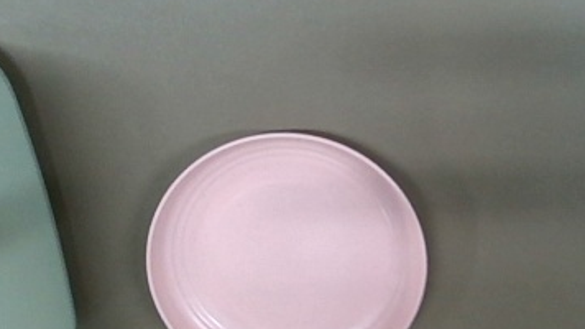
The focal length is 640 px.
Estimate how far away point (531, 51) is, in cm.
43.0
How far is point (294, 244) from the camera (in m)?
0.469
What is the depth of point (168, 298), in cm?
47.0
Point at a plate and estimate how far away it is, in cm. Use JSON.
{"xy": [286, 254], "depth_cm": 47.2}
